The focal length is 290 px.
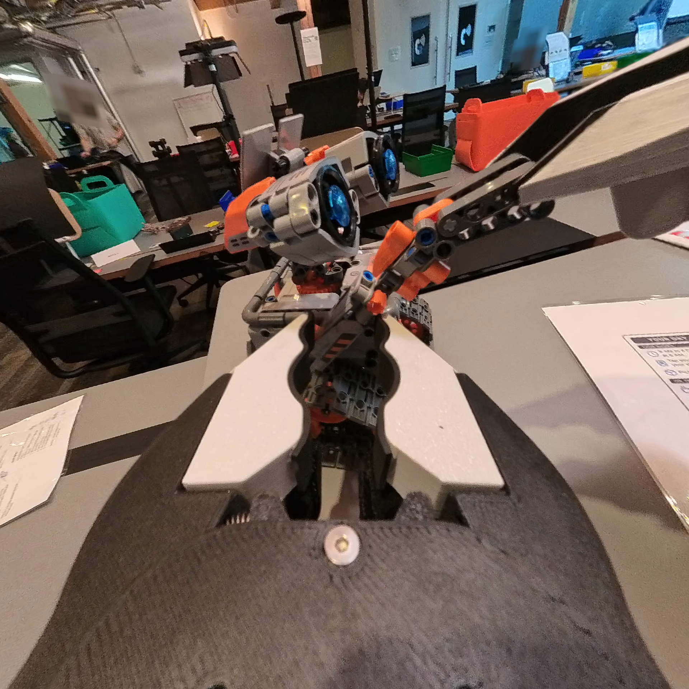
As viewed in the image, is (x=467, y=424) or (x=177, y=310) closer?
(x=467, y=424)

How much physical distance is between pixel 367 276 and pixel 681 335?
0.31 metres

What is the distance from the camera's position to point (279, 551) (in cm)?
4.8

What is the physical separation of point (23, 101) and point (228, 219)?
8.08 m

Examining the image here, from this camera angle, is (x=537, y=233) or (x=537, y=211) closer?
(x=537, y=211)

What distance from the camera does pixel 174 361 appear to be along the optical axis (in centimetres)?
190.6

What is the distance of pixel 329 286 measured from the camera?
174mm

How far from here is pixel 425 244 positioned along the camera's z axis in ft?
0.34

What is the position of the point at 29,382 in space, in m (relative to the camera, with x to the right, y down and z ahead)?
(-2.217, 0.266, 2.033)

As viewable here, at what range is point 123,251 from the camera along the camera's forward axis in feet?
5.17

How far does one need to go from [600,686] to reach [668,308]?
374 mm

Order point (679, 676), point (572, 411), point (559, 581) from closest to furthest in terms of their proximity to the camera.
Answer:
point (559, 581), point (679, 676), point (572, 411)

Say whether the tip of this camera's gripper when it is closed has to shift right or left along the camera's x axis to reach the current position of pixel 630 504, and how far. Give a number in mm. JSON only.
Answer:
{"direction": "right", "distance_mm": 168}

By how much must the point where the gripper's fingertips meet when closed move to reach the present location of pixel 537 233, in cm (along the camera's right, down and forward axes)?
(28.1, -14.7, 27.1)

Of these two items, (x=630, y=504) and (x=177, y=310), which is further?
(x=177, y=310)

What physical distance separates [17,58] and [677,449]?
8.52 m

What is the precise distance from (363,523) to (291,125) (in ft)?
0.58

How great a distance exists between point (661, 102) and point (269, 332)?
170 mm

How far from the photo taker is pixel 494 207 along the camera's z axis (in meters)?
0.09

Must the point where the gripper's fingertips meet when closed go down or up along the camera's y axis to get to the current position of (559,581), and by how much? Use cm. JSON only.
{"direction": "down", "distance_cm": 5.5}

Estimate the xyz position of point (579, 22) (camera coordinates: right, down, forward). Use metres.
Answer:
(3.817, -5.228, 4.698)

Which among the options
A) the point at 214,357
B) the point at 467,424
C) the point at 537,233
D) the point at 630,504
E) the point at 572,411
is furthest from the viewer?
the point at 537,233

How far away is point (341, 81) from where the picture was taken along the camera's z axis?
3.817 ft

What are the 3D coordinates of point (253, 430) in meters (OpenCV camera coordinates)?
(-0.023, 0.022, 0.074)

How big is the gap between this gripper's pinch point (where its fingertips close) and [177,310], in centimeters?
268.4

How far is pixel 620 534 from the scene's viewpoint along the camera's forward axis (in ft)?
0.53

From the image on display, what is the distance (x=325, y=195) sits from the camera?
116mm
